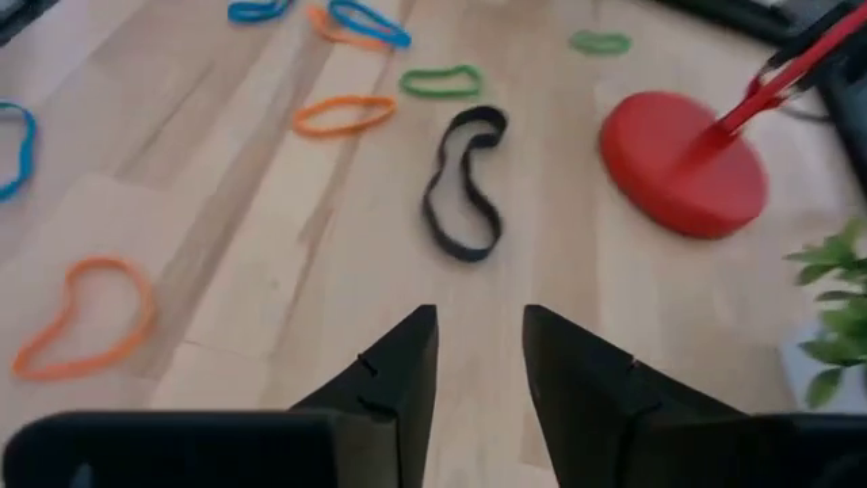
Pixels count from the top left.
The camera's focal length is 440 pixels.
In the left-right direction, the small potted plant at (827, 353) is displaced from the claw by 0.200 m right.
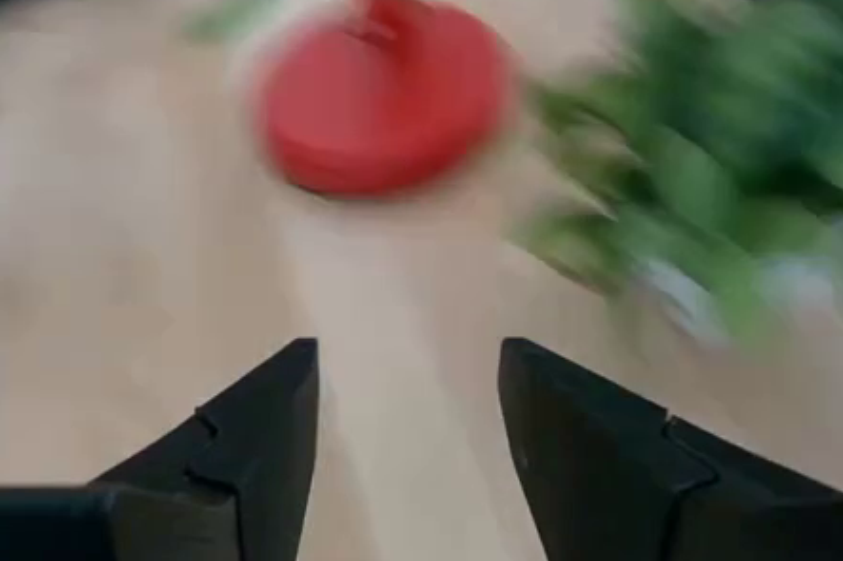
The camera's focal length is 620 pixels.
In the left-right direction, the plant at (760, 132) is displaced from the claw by 0.086 m right.
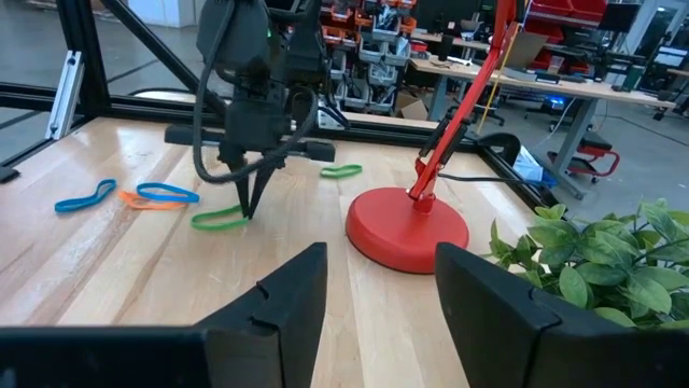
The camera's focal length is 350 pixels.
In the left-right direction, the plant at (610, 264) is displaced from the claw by 0.142 m right.
